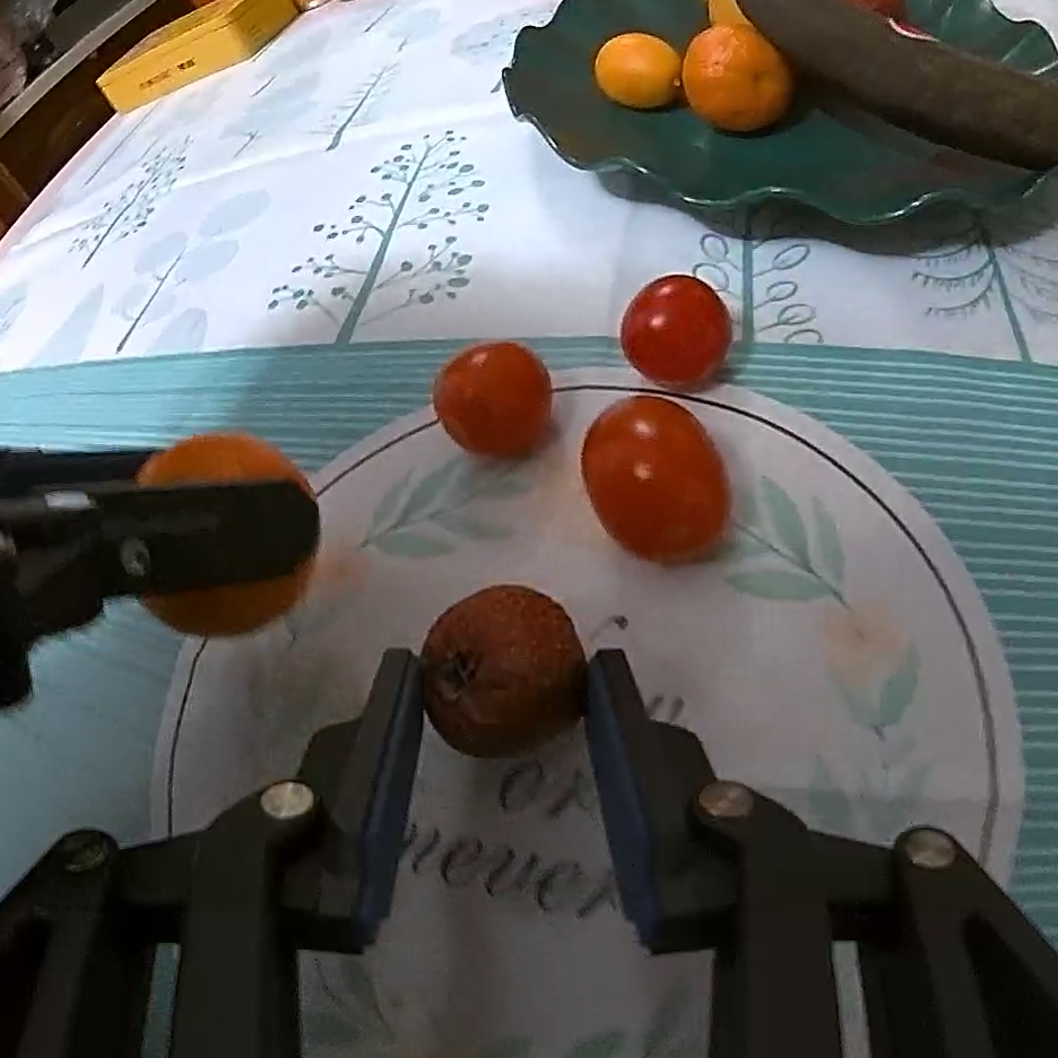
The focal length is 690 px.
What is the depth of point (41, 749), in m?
0.173
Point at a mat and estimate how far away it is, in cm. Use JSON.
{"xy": [895, 671], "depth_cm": 12.1}
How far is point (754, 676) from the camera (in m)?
0.131
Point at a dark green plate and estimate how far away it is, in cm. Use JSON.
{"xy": [963, 180], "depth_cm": 16.3}
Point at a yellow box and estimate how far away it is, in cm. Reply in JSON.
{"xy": [200, 44], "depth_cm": 45.7}
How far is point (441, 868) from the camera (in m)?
0.128
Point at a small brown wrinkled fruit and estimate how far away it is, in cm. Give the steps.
Location: (504, 670)
Opposite edges: (468, 596), (534, 747)
Size in pixels = √((534 - 468)² + (747 - 596)²) = 165 px
True size ≈ 3.0 cm
Distance = focal length · true size / size in pixels = 690 · 3.0 / 165 = 12.5 cm
